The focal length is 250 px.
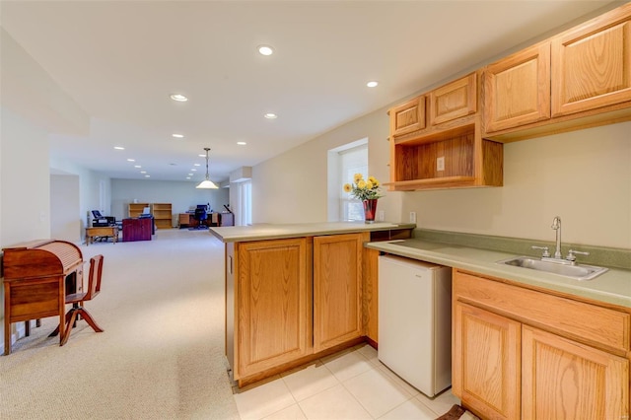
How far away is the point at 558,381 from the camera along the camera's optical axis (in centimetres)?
120

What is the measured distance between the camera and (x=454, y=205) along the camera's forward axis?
2.32 m

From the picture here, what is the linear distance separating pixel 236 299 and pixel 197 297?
7.31 ft

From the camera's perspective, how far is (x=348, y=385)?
6.11 feet

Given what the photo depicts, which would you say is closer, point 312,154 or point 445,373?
point 445,373

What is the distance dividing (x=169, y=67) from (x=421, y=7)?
1.96 m

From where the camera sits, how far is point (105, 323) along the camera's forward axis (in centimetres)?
275

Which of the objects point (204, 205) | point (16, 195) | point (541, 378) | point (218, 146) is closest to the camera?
point (541, 378)

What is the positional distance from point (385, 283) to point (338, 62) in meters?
1.83

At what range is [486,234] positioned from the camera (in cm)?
208

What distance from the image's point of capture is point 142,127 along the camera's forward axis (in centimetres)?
385

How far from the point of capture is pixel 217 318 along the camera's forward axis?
290 cm

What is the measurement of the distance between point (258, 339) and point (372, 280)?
1.07 metres

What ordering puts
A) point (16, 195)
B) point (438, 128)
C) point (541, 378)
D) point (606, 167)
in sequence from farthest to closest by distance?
point (16, 195) → point (438, 128) → point (606, 167) → point (541, 378)

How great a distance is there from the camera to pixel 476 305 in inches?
59.5

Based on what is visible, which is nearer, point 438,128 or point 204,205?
point 438,128

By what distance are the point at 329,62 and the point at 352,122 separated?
58.1 inches

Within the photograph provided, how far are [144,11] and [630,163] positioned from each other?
9.68 feet

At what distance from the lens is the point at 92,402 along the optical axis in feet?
5.45

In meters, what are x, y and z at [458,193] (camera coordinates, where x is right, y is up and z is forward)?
(1.29, 0.15, 2.28)

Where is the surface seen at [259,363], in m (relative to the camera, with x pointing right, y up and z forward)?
(-0.41, -1.12, 1.84)

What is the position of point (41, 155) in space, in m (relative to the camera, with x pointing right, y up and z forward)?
(-3.19, 0.64, 2.95)
